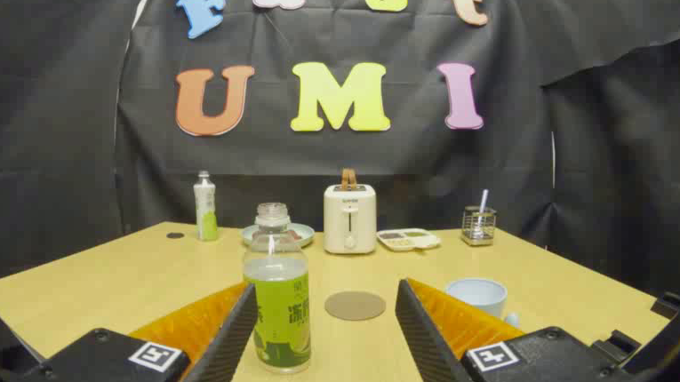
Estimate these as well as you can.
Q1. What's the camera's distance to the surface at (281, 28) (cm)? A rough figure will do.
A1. 84 cm from the camera.

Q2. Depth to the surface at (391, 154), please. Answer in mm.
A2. About 908 mm from the camera.

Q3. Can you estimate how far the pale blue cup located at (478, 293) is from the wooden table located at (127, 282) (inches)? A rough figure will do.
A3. It comes to 22 in.

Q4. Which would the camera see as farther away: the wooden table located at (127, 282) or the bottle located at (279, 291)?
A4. The wooden table lies farther out.

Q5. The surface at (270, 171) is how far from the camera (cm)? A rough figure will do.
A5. 90 cm, roughly.

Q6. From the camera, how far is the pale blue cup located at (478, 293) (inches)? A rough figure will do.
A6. Its depth is about 12 in.

